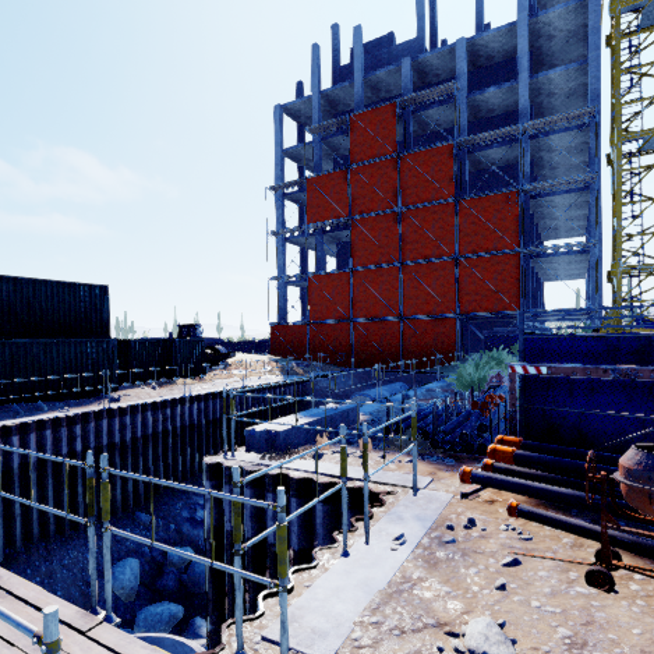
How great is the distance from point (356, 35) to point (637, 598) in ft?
140

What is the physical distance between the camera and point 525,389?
754 centimetres

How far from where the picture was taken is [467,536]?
5.25m

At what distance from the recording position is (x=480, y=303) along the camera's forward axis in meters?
31.2

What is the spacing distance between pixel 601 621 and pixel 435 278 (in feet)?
98.4

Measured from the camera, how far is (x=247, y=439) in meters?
9.08

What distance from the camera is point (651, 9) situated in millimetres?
19092

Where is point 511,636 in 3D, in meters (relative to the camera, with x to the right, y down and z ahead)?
(1.40, 2.38, 3.41)

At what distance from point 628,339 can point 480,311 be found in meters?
25.3

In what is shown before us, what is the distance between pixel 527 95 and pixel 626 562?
112ft

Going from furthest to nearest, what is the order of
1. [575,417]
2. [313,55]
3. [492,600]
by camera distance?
1. [313,55]
2. [575,417]
3. [492,600]

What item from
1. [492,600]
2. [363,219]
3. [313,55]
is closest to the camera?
[492,600]

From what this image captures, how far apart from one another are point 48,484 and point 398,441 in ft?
37.1

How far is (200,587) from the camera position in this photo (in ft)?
46.5

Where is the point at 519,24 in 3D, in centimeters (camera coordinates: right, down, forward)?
(1277, -2026, 3234)

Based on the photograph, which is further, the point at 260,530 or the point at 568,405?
the point at 260,530

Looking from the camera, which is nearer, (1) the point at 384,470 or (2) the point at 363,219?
(1) the point at 384,470

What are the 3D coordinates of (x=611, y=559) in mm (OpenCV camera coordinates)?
(2635, 2186, 4277)

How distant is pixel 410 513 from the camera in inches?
232

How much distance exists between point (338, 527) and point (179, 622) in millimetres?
9569

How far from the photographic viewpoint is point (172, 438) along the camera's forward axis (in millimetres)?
18087

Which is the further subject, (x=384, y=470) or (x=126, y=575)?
(x=126, y=575)

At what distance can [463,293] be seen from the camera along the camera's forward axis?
1246 inches
